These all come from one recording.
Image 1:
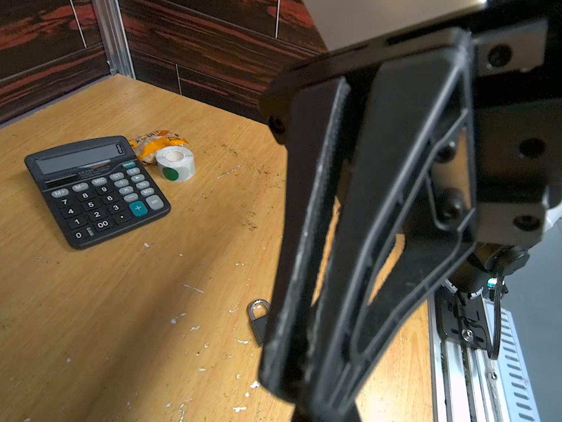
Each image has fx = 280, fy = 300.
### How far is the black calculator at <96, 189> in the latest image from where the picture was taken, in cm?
The camera is 42.0 centimeters from the black calculator at <96, 189> in the latest image.

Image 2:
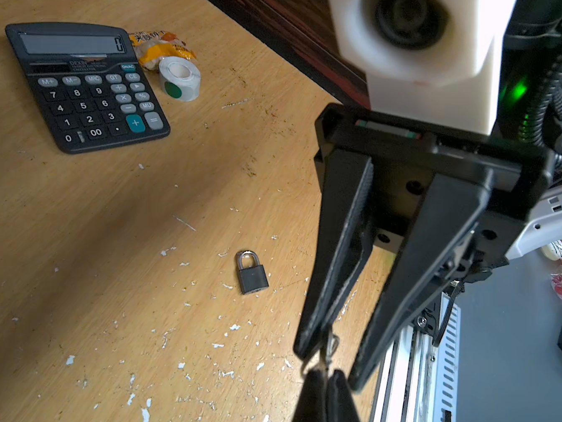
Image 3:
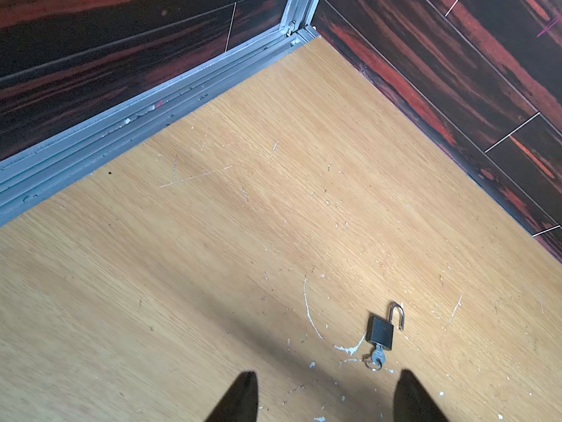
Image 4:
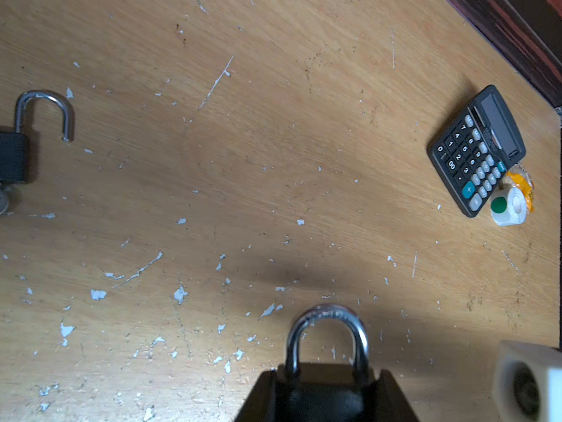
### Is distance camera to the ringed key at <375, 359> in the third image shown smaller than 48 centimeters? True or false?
true

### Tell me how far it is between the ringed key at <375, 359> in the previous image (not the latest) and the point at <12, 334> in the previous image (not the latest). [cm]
Just about 31.8 centimeters.

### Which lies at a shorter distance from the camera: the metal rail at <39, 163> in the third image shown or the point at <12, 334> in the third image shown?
Closer: the point at <12, 334> in the third image shown

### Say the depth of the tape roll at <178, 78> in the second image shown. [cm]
Estimated at 43.5 centimeters.

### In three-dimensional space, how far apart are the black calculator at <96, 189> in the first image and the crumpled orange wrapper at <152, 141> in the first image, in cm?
Roughly 11.5 centimeters in a straight line.

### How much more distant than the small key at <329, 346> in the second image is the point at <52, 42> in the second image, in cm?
The point at <52, 42> in the second image sits 28.1 centimeters further back.

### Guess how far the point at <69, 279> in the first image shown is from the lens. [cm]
About 35.6 centimeters from the camera.

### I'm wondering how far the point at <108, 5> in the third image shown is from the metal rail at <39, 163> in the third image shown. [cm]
Just about 16.0 centimeters.

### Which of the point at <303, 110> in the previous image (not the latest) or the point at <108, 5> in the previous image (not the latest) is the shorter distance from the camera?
The point at <108, 5> in the previous image (not the latest).

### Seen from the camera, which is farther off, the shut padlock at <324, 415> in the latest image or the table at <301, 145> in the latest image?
The table is deeper.

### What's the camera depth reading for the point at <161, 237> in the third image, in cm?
The camera is 30.0 centimeters from the point at <161, 237> in the third image.

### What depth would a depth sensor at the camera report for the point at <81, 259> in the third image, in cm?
The point at <81, 259> in the third image sits about 27.2 centimeters away.

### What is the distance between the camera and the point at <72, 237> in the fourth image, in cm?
Roughly 21.2 centimeters from the viewpoint.

